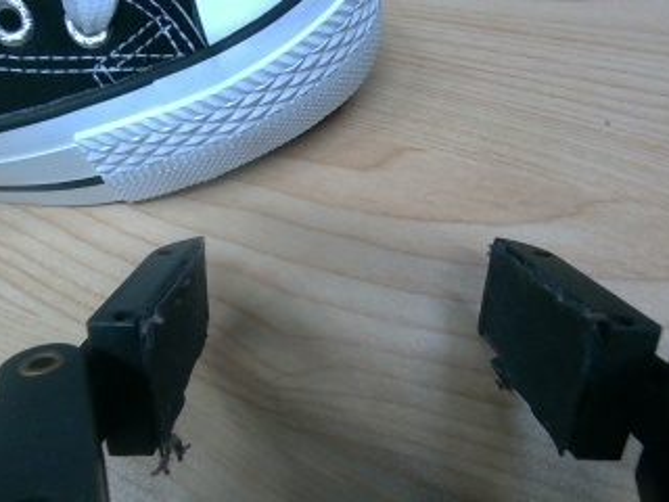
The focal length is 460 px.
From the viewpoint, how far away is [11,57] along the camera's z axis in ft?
0.318

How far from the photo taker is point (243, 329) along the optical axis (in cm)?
11.0

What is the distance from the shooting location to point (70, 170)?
110 mm

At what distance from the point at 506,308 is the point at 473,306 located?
2.8 centimetres

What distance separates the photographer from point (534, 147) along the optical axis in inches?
5.49

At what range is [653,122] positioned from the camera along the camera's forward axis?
145 mm

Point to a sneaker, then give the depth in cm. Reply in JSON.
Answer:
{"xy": [99, 95], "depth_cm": 10.0}

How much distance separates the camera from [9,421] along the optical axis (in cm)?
5.1

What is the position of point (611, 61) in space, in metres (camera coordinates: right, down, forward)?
(0.092, -0.063, 0.158)

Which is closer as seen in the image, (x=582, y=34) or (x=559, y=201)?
(x=559, y=201)

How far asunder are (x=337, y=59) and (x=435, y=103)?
0.152ft

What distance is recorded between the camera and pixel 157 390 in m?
0.067

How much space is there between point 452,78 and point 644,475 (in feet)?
0.412

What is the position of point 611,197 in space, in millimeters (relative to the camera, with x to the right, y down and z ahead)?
(76, -15, 131)

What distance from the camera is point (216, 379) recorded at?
104mm

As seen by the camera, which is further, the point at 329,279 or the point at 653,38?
the point at 653,38

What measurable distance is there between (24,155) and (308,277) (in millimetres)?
77

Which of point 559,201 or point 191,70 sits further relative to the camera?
point 559,201
